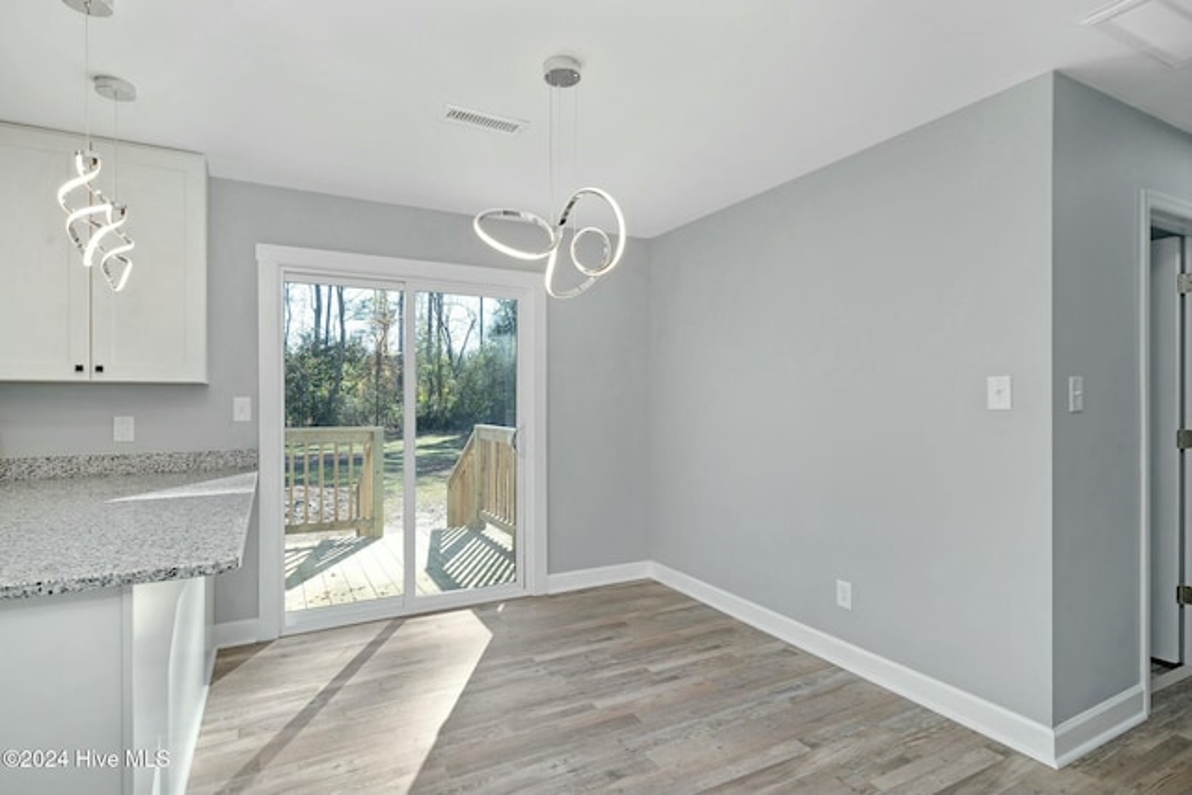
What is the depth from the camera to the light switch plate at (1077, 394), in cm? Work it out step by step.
Edges: (1076, 375), (1076, 413)
Physical span across the view ≈ 14.1 cm
Span in pixels = 413 - 375 = 38 px
Focal length ≈ 620 px
Distance from the camera = focal length * physical span / span in pixels = 620 * 14.1 / 38 = 230.1 cm
